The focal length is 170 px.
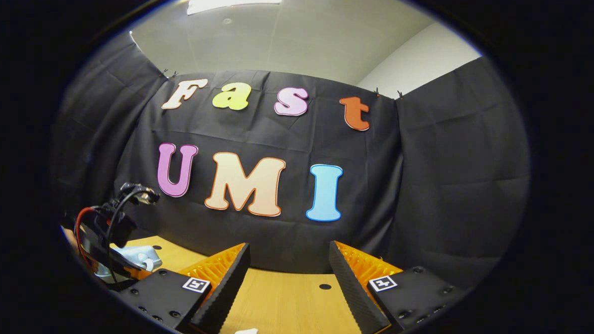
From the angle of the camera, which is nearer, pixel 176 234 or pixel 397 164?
pixel 176 234

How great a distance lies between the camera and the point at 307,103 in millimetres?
901

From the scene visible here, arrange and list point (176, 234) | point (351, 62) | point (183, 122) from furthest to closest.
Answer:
point (351, 62) > point (183, 122) > point (176, 234)

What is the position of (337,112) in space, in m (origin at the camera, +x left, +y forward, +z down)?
(-0.246, 0.904, -0.379)

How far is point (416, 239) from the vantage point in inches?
21.92

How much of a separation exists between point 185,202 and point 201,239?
8.97 inches

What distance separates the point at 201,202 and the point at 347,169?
75.7 cm

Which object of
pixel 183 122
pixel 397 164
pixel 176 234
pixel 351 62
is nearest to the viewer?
pixel 176 234

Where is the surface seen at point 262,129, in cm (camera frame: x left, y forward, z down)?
(17.9, 81.4, -22.8)

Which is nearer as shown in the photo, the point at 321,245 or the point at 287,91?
the point at 321,245

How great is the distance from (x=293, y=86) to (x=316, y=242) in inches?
41.42

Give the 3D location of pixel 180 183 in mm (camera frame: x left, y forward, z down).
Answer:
(585, 642, 87)

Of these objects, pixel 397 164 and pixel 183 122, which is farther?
pixel 397 164

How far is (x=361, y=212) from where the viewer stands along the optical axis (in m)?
0.741

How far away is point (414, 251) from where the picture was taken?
1.719ft

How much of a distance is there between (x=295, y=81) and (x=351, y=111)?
43.5cm

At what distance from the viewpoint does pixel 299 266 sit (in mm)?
659

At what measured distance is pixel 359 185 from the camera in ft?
2.551

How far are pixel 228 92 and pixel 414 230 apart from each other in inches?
55.38

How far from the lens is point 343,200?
751 millimetres

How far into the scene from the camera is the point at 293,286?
1.742ft

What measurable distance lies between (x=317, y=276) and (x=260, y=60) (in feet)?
9.508

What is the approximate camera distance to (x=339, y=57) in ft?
5.622
